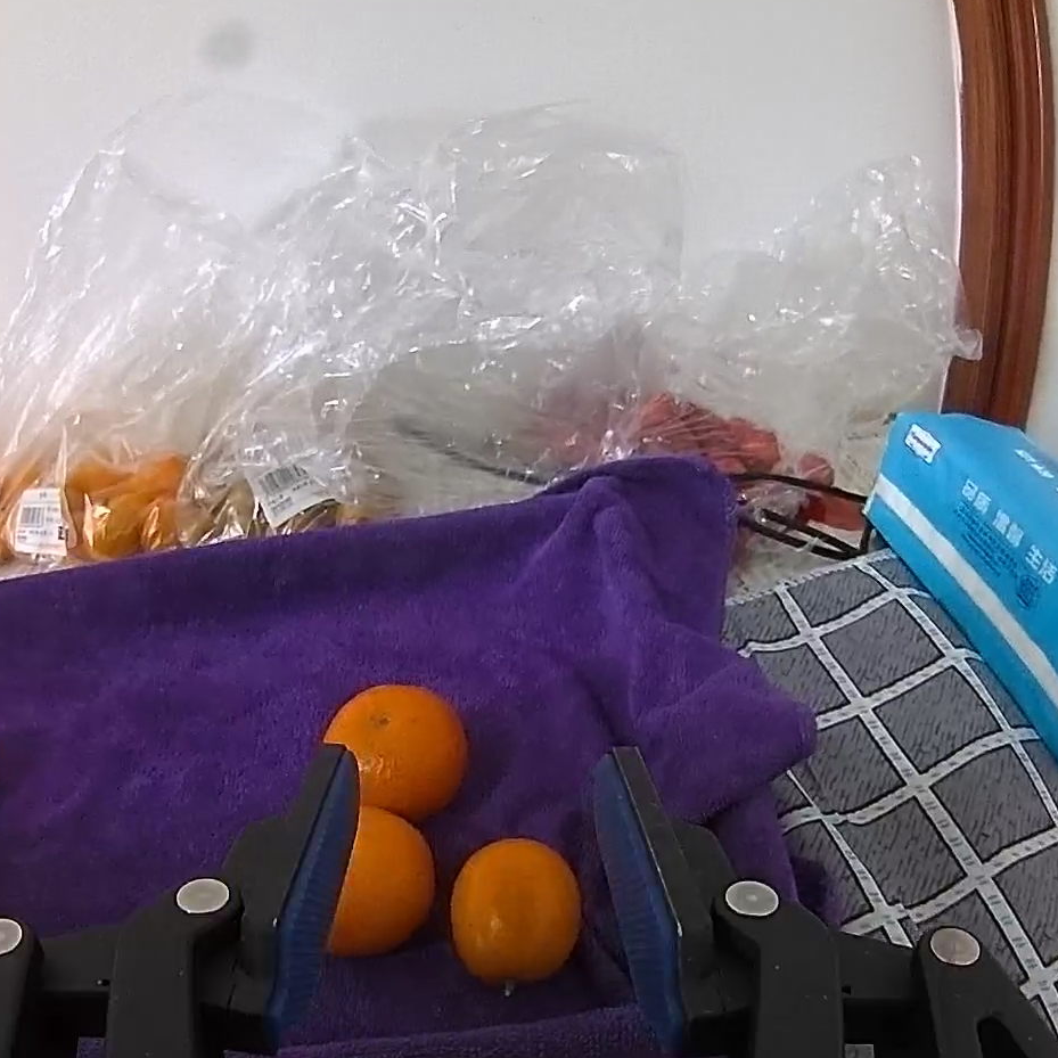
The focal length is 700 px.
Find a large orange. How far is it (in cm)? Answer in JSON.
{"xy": [403, 733], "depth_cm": 18.8}
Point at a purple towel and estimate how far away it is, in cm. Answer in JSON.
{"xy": [156, 703], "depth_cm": 24.6}
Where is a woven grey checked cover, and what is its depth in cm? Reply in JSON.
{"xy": [948, 805], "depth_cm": 17.0}
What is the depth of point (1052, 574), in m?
0.175
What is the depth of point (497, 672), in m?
0.246
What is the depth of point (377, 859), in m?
0.158
